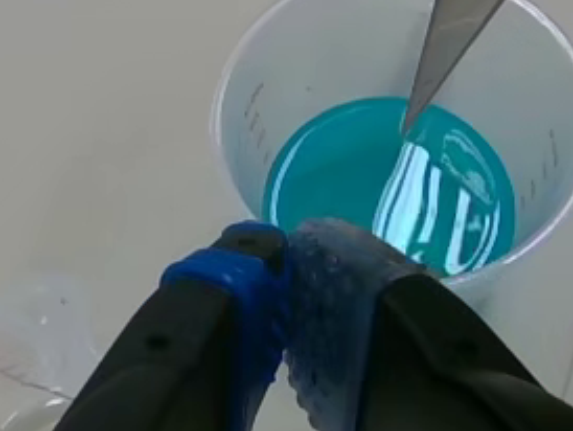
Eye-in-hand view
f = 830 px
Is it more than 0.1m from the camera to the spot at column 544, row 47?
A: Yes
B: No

A

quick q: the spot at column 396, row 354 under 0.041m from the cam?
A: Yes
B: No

B

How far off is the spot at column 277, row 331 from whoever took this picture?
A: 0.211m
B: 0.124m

B

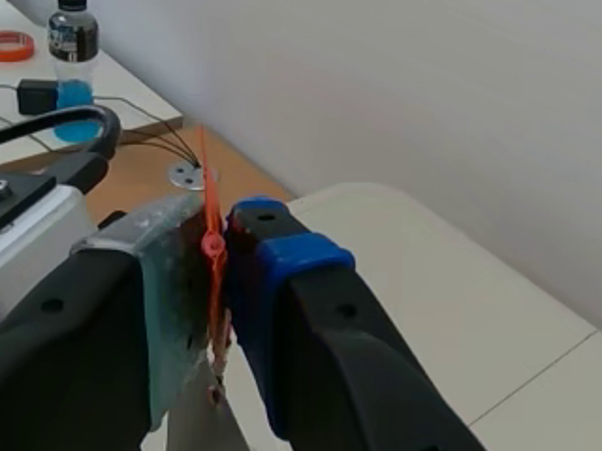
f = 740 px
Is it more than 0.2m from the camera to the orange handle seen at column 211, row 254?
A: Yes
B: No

B

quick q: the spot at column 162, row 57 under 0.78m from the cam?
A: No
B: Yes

A

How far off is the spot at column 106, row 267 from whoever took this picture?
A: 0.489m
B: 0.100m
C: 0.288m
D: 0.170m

B

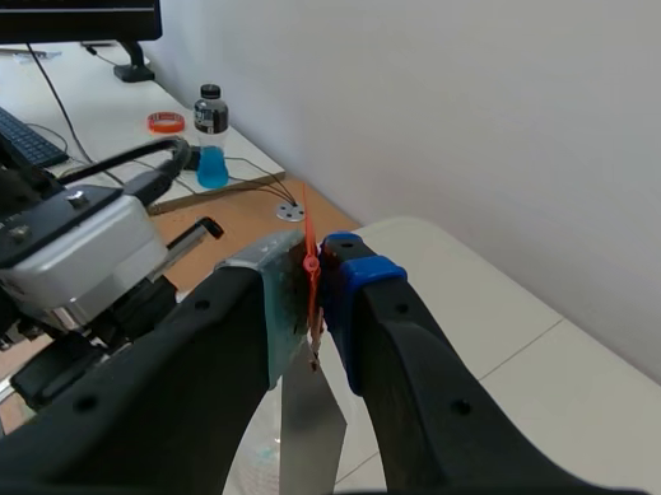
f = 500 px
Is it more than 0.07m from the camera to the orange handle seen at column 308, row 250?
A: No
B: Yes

B

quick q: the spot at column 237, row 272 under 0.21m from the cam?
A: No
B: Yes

B

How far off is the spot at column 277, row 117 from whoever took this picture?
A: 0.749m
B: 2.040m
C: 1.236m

C

